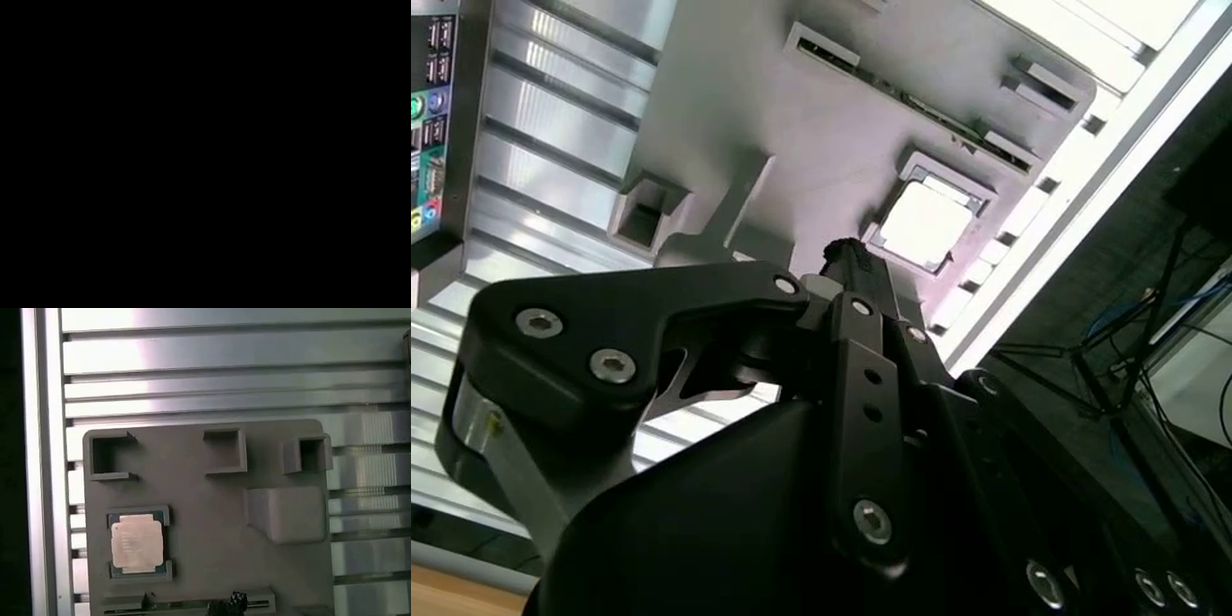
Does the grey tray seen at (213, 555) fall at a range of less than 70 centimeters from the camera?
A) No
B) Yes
B) Yes

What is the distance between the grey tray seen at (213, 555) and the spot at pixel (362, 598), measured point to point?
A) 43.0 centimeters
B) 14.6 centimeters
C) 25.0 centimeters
B) 14.6 centimeters

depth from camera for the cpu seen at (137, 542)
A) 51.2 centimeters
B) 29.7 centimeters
B) 29.7 centimeters

